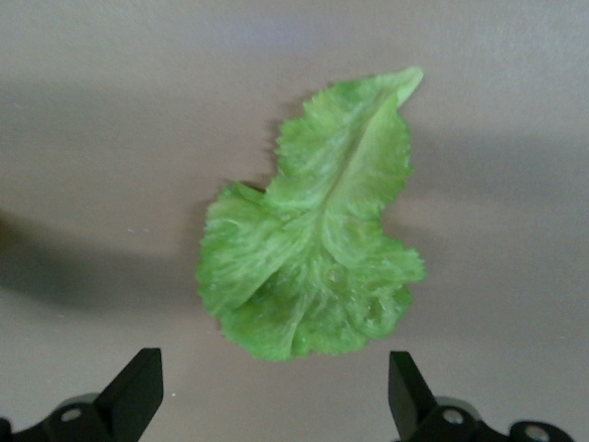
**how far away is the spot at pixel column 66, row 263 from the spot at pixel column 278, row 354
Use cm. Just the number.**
13

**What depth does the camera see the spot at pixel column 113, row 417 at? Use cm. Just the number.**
11

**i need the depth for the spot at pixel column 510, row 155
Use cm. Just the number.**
19

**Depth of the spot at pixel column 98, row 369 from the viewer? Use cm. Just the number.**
24

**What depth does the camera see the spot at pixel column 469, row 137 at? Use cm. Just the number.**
19

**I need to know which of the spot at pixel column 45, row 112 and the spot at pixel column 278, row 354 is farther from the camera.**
spot at pixel column 278, row 354

